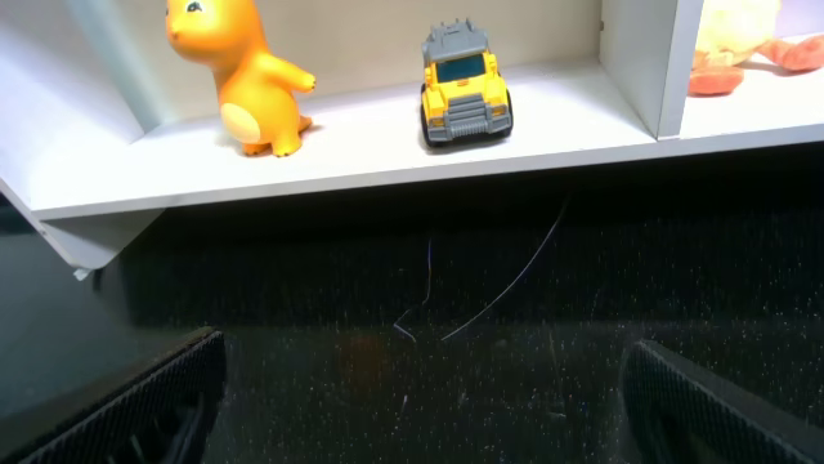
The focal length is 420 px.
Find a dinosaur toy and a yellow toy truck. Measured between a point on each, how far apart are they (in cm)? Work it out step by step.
Dinosaur toy: pixel (215, 36), depth ≈ 29.2 cm
Yellow toy truck: pixel (465, 94), depth ≈ 27.4 cm
Offset across the image ≈ 18.0 cm
Depth offset = 29.2 - 27.4 = 1.8 cm
Total distance = √(offset across the image² + depth offset²) = √(18.0² + 1.8²) = 18.1 cm
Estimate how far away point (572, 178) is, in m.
0.402
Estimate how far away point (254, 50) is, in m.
0.319
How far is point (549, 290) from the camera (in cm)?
29.7
